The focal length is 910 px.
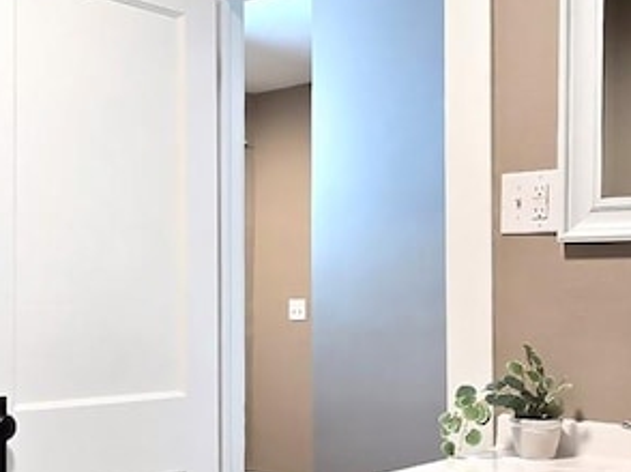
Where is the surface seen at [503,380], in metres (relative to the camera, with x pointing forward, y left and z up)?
(1.83, -0.37, -0.29)

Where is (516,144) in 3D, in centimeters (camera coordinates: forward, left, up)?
(192, -41, 18)

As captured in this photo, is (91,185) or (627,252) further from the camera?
(91,185)

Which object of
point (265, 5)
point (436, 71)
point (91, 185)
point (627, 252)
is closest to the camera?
point (627, 252)

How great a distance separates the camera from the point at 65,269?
2.07 metres

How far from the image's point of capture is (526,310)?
1.89 metres

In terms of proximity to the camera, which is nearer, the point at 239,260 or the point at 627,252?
the point at 627,252

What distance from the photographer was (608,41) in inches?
72.5

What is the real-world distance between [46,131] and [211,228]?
21.1 inches

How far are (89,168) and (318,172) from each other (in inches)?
66.7

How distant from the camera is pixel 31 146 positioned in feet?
6.63

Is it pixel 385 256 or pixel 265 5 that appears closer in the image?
pixel 385 256

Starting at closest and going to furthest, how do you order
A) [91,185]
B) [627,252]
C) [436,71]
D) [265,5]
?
[627,252] < [91,185] < [436,71] < [265,5]

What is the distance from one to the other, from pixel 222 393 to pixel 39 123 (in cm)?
87

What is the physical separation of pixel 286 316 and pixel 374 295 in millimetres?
2055

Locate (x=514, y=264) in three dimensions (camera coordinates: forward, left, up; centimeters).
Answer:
(191, -41, -6)

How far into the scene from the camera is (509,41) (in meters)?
1.95

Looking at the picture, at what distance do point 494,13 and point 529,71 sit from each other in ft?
0.50

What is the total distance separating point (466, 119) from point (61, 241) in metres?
0.94

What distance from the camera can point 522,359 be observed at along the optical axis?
1889 millimetres

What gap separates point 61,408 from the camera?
6.61ft

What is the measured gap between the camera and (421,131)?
339 cm

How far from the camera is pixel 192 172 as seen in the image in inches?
93.0
